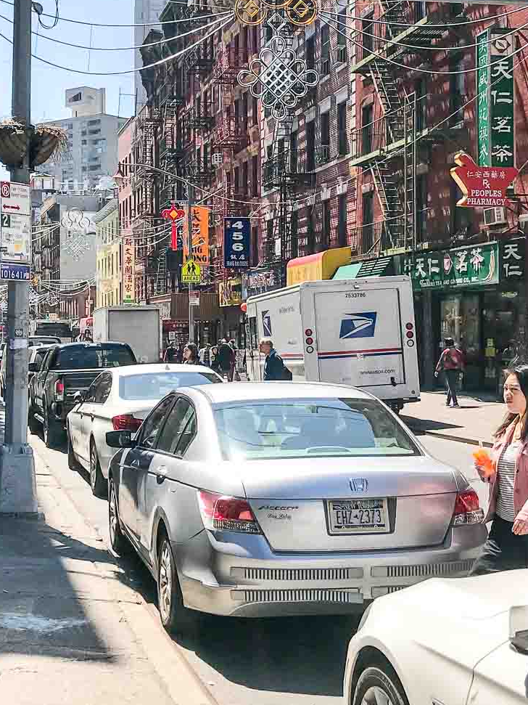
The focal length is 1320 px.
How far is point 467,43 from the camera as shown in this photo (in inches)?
1379

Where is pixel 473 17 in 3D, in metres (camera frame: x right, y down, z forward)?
(5.53, -8.80, 34.17)

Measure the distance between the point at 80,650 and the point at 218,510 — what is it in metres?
1.10

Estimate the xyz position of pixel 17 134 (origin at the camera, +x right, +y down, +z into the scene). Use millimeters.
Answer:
(-2510, -2205, 13183)

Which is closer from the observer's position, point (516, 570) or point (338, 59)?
point (516, 570)

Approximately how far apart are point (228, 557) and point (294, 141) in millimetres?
46424

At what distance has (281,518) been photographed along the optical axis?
7272 millimetres

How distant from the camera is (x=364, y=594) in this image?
23.6 feet

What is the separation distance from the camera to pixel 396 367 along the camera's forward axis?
87.6ft

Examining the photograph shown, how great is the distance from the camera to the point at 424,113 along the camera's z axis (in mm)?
37977

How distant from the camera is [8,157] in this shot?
13334 millimetres

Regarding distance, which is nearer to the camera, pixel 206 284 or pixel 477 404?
pixel 477 404

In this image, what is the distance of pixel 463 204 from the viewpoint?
98.8ft

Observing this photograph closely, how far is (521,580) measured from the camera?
465cm

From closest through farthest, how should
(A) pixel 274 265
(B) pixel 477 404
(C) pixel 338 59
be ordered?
1. (B) pixel 477 404
2. (C) pixel 338 59
3. (A) pixel 274 265

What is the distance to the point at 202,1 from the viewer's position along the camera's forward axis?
165 ft

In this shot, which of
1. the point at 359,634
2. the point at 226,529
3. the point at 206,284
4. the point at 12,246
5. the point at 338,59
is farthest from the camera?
the point at 206,284

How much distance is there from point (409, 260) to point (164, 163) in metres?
38.7

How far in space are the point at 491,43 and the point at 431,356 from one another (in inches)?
445

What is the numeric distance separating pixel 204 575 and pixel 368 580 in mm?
897

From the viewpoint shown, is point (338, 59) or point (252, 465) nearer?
point (252, 465)

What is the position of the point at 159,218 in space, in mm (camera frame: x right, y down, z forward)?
(-6074, -7724, 75859)

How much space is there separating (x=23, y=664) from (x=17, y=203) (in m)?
7.41
